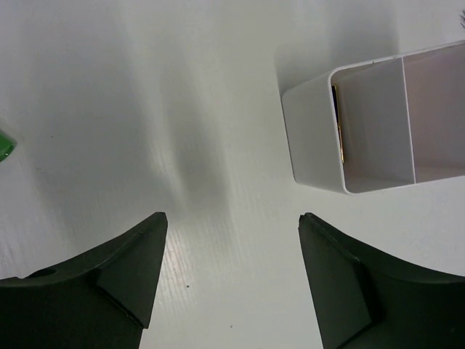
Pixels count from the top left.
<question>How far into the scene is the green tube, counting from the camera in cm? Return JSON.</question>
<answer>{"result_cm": 18.5}</answer>
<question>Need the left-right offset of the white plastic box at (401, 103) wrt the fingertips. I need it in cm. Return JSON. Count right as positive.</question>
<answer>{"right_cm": 12.2}</answer>
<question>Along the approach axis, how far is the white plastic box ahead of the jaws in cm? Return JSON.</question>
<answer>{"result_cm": 9.2}</answer>
